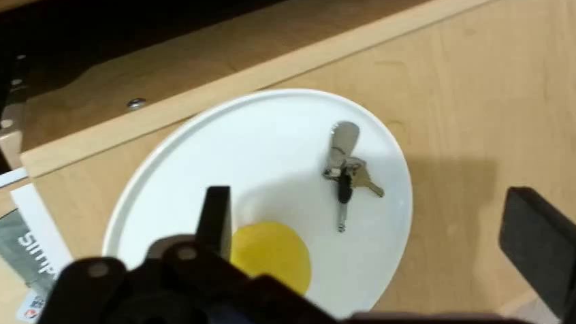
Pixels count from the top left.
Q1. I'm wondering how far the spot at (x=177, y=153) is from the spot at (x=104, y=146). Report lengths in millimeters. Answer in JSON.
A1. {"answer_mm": 49}

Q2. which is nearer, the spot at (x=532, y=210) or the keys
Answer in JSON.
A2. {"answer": "spot at (x=532, y=210)"}

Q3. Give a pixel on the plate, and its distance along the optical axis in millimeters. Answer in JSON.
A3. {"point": [263, 123], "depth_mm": 370}

